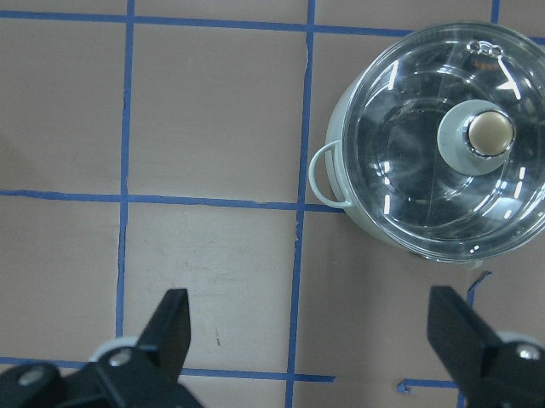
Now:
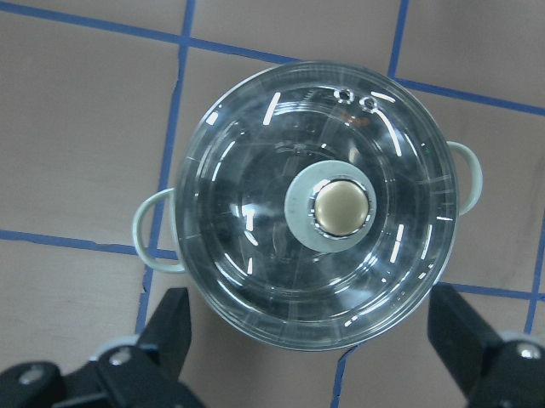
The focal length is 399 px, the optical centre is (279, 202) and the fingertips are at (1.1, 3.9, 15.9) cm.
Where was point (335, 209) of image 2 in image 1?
[487, 134]
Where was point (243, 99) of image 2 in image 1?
[388, 60]
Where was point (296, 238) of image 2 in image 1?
[448, 166]
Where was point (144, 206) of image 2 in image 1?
[315, 157]
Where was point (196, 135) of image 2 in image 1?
[355, 96]
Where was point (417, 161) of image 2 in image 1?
[538, 101]
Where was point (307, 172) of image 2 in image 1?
[452, 113]
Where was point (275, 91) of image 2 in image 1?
[413, 51]
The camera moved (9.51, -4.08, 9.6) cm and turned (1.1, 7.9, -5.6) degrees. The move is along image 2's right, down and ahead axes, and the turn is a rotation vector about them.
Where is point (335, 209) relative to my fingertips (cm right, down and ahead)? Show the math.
Same point in image 1: (487, 134)
Lens distortion: small
Without the rotation = (487, 134) rotated by (-1.1, -7.9, 5.6) degrees = (426, 162)
Shift in x = 426 - 335 = 91 px
Pixels from centre = 426 - 279 = 147 px
Depth = (focal length * move right - pixels from centre * move ahead) / shift = (399 * 9.51 - 147 * 9.6) / 91 = (3794.49 - 1411.2) / 91 = 2383.29 / 91 = 26.2 cm
Right of the camera = (x - centre x) * depth / focal length = (335 - 279) * 26.2 / 399 = 3.7 cm
Down from the camera = (y - centre y) * depth / focal length = (209 - 202) * 26.2 / 399 = 0.5 cm
Offset = (right, down, depth) - fingertips = (3.7, 0.5, 26.2) - (1.1, 3.9, 15.9) = (2.6, -3.4, 10.3) cm
If I closed now, would that point be between the fingertips? no
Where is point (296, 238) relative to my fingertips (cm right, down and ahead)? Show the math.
Same point in image 1: (448, 166)
Lens distortion: small
Without the rotation = (448, 166) rotated by (-1.1, -7.9, 5.6) degrees = (388, 188)
Shift in x = 388 - 296 = 92 px
Pixels from centre = 388 - 279 = 109 px
Depth = (focal length * move right - pixels from centre * move ahead) / shift = (399 * 9.51 - 109 * 9.6) / 92 = (3794.49 - 1046.4) / 92 = 2748.09 / 92 = 29.9 cm
Right of the camera = (x - centre x) * depth / focal length = (296 - 279) * 29.9 / 399 = 1.3 cm
Down from the camera = (y - centre y) * depth / focal length = (238 - 202) * 29.9 / 399 = 2.7 cm
Offset = (right, down, depth) - fingertips = (1.3, 2.7, 29.9) - (1.1, 3.9, 15.9) = (0.2, -1.2, 14.0) cm
If I closed now, would that point be between the fingertips? no
